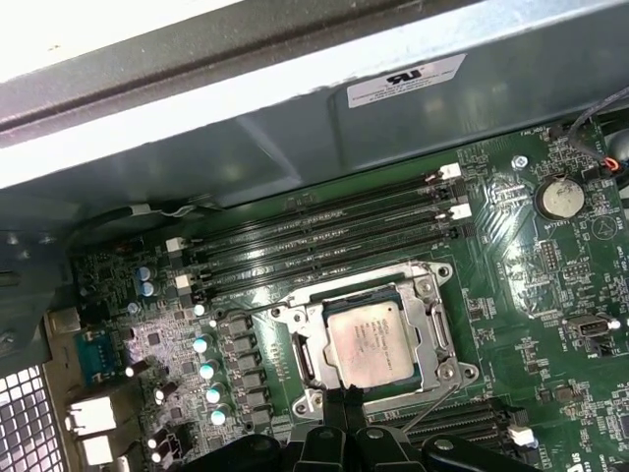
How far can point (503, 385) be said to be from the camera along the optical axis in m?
0.205

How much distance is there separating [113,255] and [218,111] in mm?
192

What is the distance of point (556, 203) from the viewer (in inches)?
7.72

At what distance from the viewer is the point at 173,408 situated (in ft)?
0.739

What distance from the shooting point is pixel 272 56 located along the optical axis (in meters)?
0.067

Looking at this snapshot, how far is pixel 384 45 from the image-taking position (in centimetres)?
6.5

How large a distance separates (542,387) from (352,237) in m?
0.128

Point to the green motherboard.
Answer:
[531, 285]

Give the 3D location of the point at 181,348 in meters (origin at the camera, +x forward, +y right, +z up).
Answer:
(0.225, -0.076, -0.062)

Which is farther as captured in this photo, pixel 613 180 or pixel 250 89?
pixel 613 180

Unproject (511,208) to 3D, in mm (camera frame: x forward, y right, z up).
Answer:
(204, 104, 17)

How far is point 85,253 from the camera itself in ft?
0.757

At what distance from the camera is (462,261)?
20.7cm

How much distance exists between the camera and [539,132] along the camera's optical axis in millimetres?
202

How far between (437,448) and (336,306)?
0.108 meters

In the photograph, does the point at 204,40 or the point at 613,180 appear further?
the point at 613,180

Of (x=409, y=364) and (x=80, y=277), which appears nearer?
(x=409, y=364)

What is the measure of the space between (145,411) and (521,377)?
212mm
